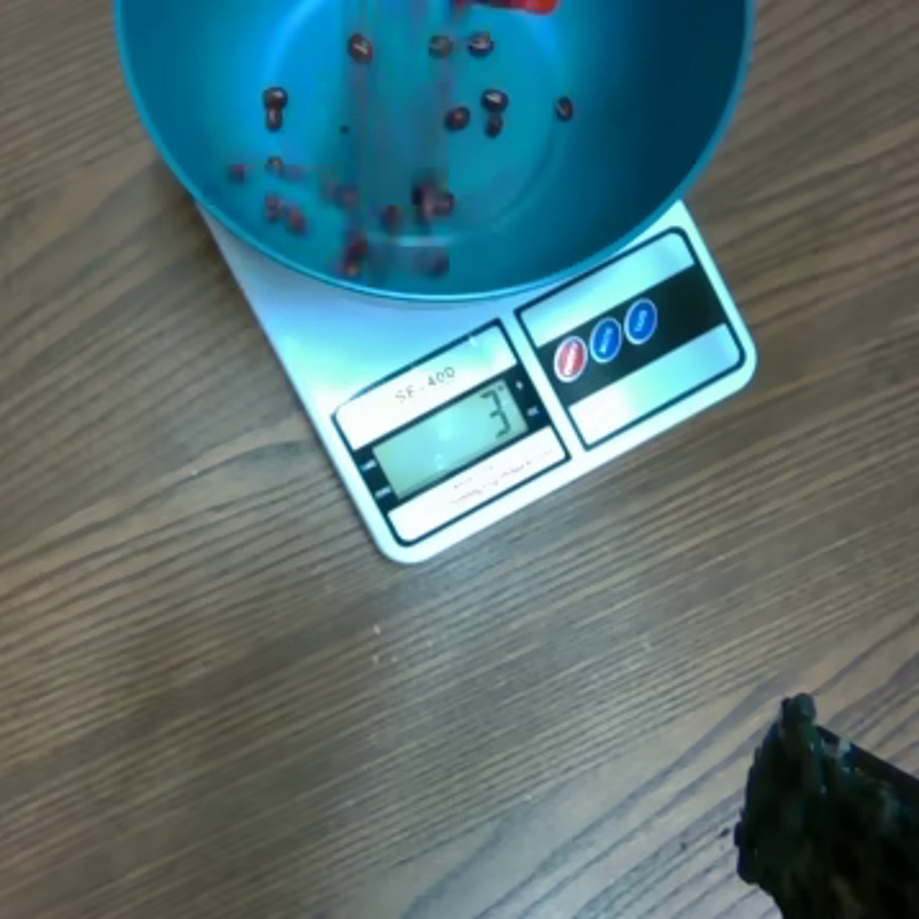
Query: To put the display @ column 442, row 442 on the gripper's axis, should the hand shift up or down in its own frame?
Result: down
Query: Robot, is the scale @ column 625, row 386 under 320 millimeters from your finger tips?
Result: yes
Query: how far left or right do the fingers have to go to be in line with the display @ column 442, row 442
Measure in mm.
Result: right by 25 millimeters
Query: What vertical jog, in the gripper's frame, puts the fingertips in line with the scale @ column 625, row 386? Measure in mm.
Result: down by 32 millimeters
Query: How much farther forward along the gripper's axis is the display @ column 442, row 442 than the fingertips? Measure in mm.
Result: 193 millimeters
